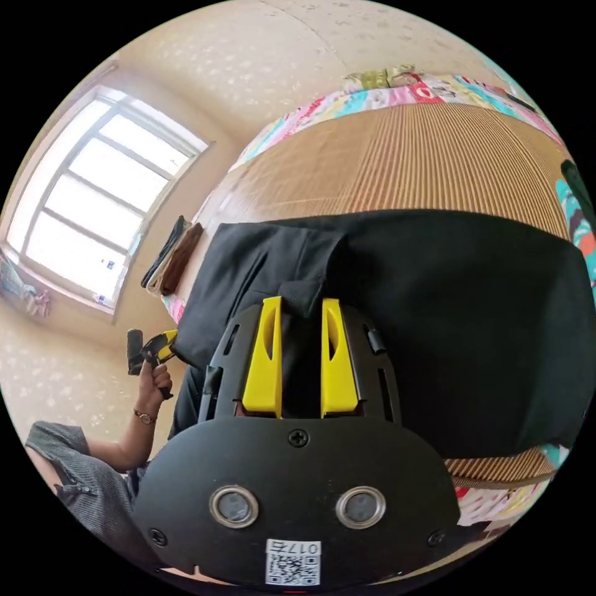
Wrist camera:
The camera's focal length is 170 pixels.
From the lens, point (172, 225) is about 112 cm away.
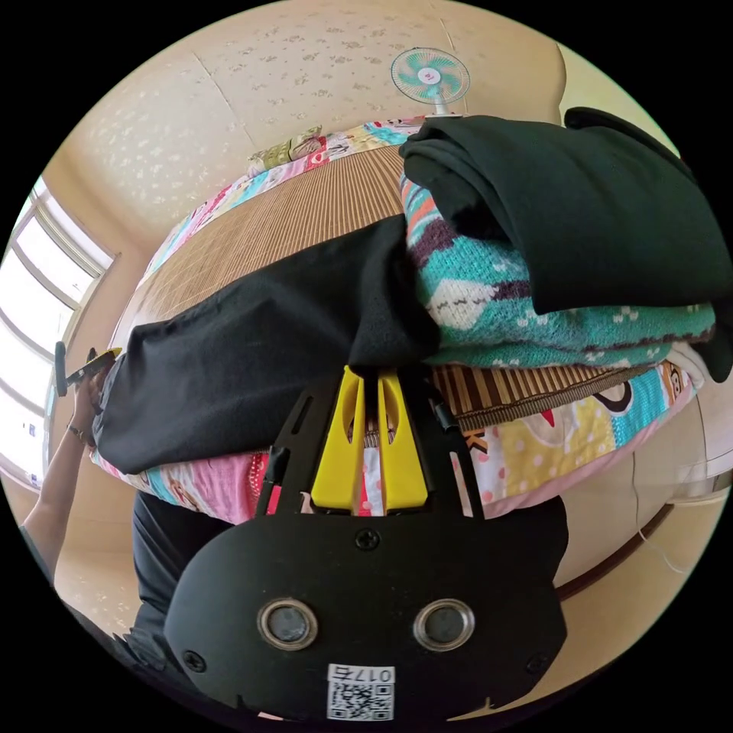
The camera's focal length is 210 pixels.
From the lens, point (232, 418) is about 17 cm away.
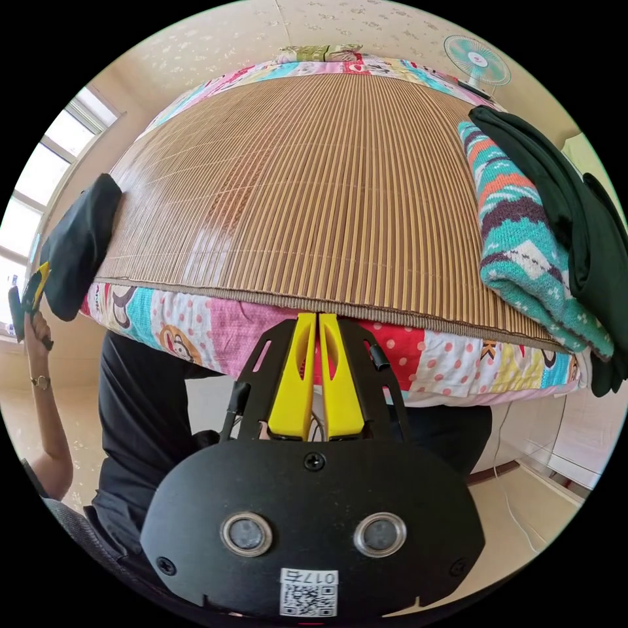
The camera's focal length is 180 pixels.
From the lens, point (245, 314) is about 15 cm away.
